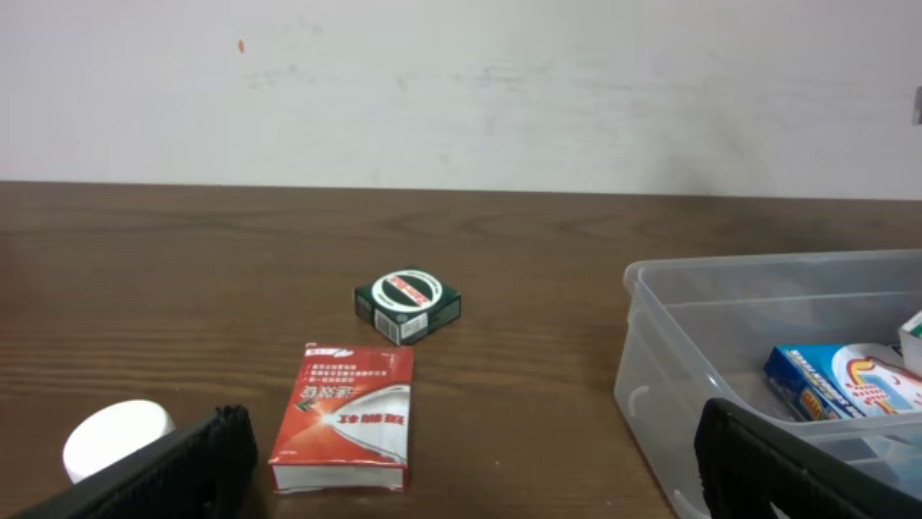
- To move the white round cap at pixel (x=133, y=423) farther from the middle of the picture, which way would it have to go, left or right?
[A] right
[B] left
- [B]
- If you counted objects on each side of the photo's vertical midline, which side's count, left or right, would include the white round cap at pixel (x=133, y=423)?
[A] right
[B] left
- [B]
